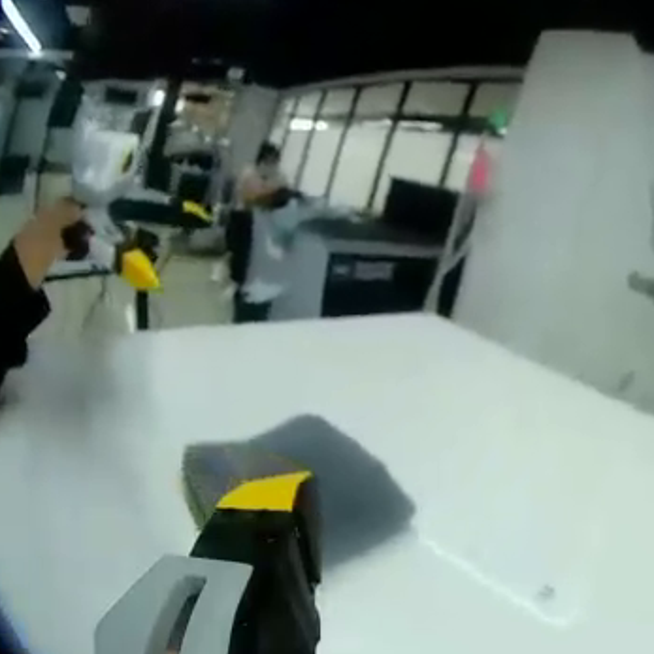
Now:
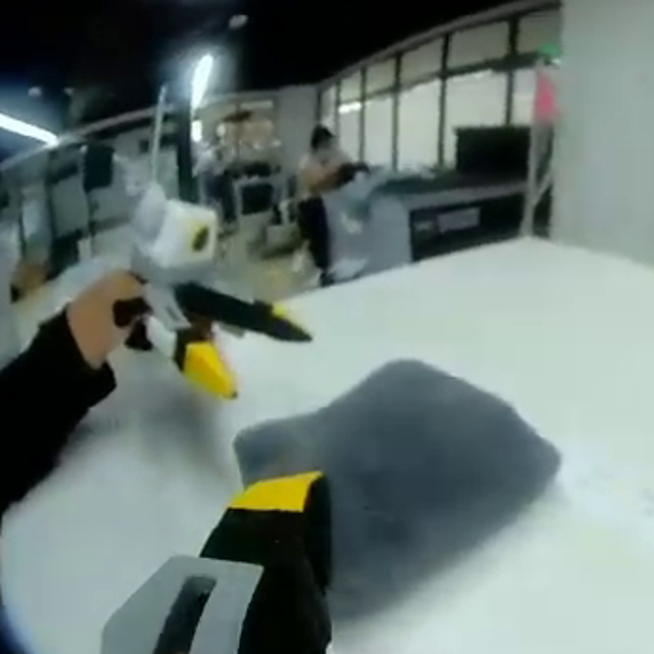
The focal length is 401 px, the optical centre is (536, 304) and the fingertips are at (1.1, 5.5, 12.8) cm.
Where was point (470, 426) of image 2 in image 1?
[354, 476]
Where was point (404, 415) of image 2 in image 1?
[310, 459]
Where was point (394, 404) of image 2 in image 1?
[302, 448]
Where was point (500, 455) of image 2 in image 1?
[370, 498]
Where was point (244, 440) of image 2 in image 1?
[191, 453]
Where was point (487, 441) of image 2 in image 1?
[364, 488]
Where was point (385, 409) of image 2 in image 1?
[296, 452]
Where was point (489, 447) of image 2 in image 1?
[365, 492]
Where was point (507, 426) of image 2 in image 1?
[380, 480]
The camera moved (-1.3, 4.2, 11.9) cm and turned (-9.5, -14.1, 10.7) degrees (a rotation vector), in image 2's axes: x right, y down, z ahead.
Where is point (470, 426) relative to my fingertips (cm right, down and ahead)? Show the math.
In image 1: (354, 476)
Lens distortion: too large to triangulate
Depth by eye ~ 24.4 cm
Right of the camera ~ -4.2 cm
Down from the camera ~ 7.8 cm
From the fingertips = (right, down, depth) - fingertips = (-4.2, 7.8, 24.4) - (1.1, 5.5, 12.8) = (-5.3, 2.3, 11.6) cm
Is that point where the fingertips would close? no
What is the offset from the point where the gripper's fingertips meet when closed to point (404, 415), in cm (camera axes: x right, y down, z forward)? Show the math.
In image 1: (310, 459)
Lens distortion: too large to triangulate
Depth by eye ~ 25.2 cm
Right of the camera ~ -8.9 cm
Down from the camera ~ 7.5 cm
From the fingertips = (right, down, depth) - fingertips = (-8.9, 7.5, 25.2) - (1.1, 5.5, 12.8) = (-10.0, 2.0, 12.4) cm
Is that point where the fingertips would close? no
